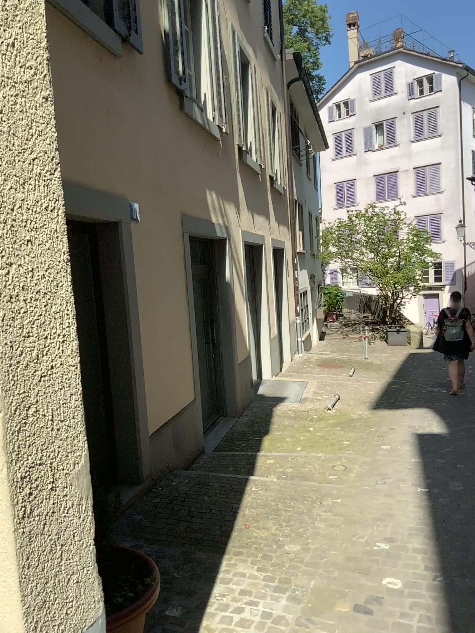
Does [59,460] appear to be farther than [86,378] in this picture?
No

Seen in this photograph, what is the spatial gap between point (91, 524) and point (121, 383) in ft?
9.00

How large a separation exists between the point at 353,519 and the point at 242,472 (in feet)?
4.36

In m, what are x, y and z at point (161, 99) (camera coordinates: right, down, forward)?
(-0.73, -2.03, 4.97)

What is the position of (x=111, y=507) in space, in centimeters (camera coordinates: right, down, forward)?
(-54, 82, 224)

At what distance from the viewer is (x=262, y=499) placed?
4.07m

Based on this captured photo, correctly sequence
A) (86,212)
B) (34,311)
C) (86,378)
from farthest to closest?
(86,378), (86,212), (34,311)

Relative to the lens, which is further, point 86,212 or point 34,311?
point 86,212

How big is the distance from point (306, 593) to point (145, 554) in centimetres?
101

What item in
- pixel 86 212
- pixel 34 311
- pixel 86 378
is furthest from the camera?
pixel 86 378

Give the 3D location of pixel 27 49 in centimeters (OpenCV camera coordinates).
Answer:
(-48, -60, 119)

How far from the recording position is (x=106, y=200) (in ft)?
12.3

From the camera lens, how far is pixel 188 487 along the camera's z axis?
4.34 metres

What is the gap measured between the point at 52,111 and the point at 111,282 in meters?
2.78

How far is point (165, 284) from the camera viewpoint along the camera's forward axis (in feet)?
16.1

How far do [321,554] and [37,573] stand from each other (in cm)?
234

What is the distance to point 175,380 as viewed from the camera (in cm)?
499

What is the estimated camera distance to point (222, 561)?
120 inches

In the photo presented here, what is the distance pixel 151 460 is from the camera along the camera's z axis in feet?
14.0

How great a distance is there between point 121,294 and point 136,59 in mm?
2016

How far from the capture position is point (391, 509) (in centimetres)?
383

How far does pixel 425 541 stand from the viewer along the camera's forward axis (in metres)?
3.28
